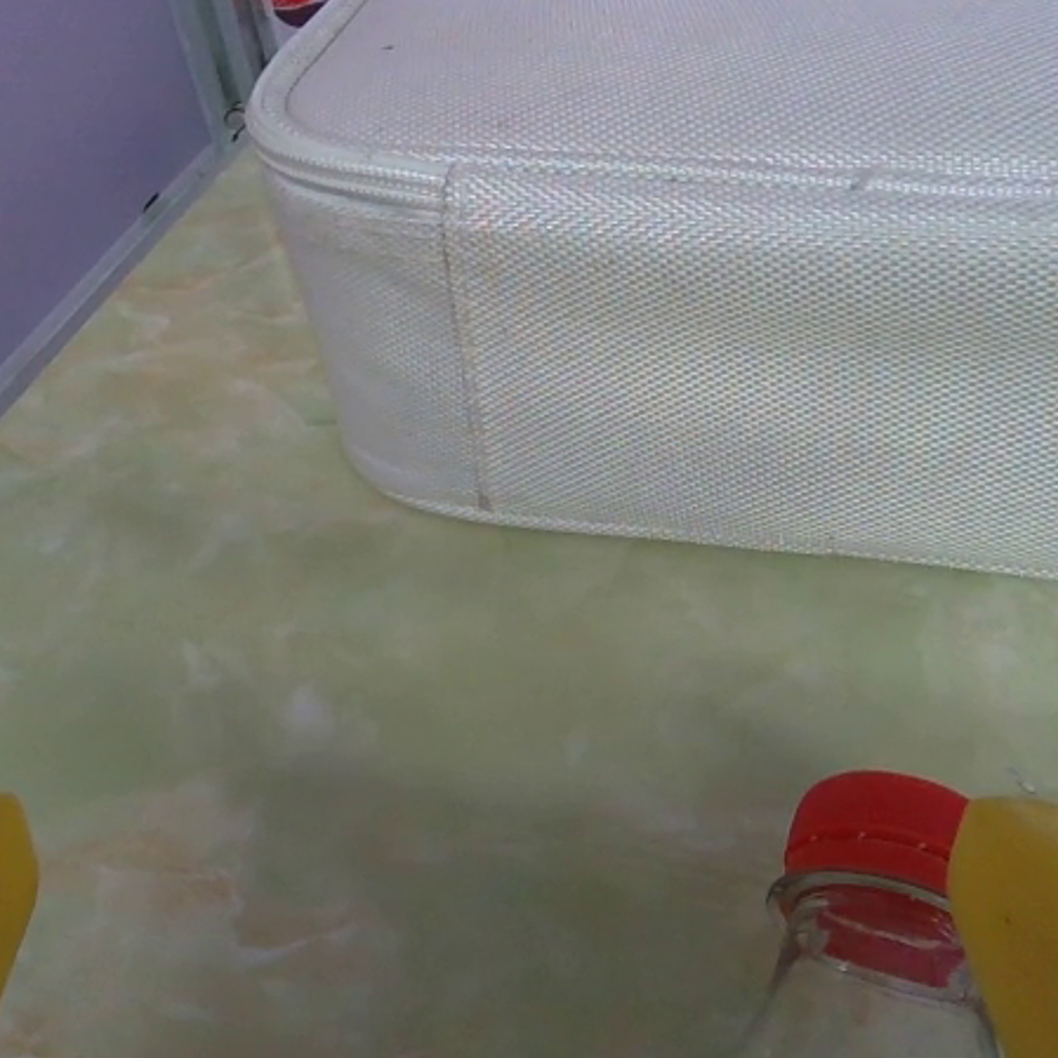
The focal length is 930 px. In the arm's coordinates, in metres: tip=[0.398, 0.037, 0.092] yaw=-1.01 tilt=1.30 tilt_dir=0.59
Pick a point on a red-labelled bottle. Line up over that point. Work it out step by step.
Red-labelled bottle: at (873, 986)
Going straight down, the gripper lands at: (529, 1015)
Gap right in the picture ≈ 0.055 m
Gap up in the picture ≈ 0.003 m
Picture right, in the arm's axes = (cos(yaw), sin(yaw)) = (cos(-1.01), sin(-1.01)) = (0.532, -0.847)
Picture up, in the arm's axes = (-sin(yaw), cos(yaw)) = (0.847, 0.532)
Move = gap right × picture right + gap up × picture up = 0.055 × (0.532, -0.847) + 0.003 × (0.847, 0.532) = (0.032, -0.045) m
New position = tip + move = (0.398, 0.037) + (0.032, -0.045) = (0.430, -0.008) m
Length of the move = √(0.032² + (-0.045)²) = 0.055 m
Lined up already (within 0.02 m)? 0.055 ≥ 0.02, so no
